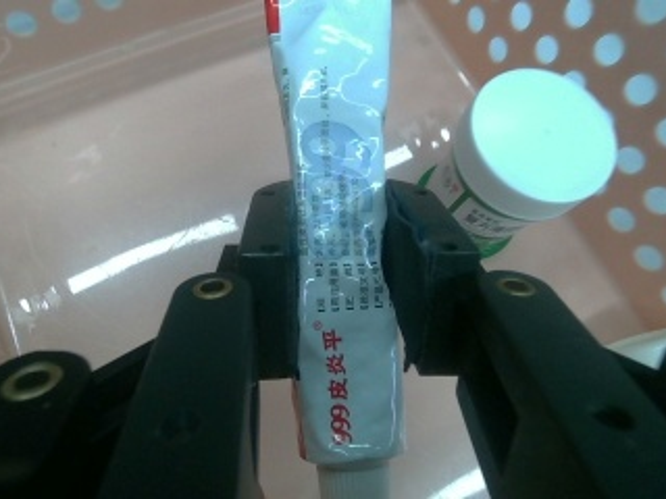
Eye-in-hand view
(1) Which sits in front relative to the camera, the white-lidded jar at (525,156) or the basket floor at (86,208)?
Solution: white-lidded jar
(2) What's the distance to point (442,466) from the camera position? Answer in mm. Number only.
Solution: 144
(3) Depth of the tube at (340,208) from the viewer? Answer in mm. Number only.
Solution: 98
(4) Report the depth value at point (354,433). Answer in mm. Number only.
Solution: 86
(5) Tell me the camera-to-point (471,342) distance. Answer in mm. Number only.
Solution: 80
